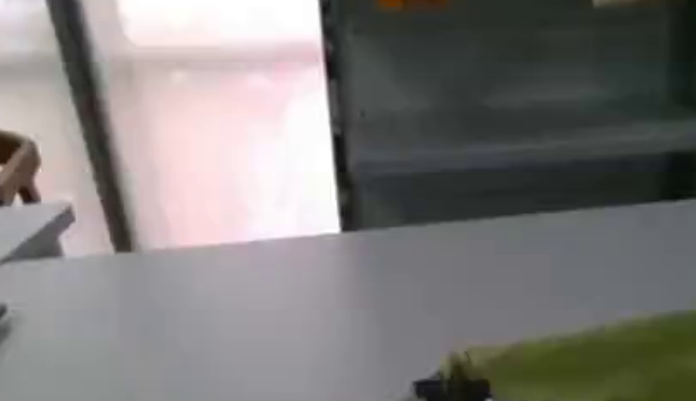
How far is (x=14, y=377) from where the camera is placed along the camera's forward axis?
1.353ft

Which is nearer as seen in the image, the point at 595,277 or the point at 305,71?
the point at 595,277

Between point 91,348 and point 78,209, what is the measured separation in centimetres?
150.1

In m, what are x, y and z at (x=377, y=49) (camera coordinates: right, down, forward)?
(0.077, -0.367, 1.425)

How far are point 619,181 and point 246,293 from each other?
131.8 cm

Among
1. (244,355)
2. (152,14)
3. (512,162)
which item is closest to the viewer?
(244,355)

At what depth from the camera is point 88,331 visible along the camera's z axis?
0.465 m

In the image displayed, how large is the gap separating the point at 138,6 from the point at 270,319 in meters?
1.393

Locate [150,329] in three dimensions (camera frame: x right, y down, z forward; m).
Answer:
(-0.153, 0.102, 0.458)

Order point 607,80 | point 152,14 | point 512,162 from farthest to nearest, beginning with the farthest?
point 152,14 → point 607,80 → point 512,162

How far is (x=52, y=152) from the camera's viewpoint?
5.770ft

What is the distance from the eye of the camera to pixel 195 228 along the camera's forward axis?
5.885 feet

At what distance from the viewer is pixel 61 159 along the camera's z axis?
176.3 cm

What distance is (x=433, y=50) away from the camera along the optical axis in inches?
56.21

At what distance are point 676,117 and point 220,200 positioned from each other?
1.261 metres

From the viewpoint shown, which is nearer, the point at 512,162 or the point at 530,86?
the point at 512,162

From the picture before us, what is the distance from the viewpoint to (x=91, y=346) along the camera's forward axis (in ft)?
1.449

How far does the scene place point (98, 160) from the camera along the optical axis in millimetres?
1725

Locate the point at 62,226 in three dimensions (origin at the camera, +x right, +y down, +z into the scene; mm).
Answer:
(-357, 35, 761)

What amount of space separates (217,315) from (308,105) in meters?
1.238

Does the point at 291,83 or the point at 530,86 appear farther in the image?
the point at 291,83

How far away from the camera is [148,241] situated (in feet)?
5.944

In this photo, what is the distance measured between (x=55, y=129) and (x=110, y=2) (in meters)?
0.401
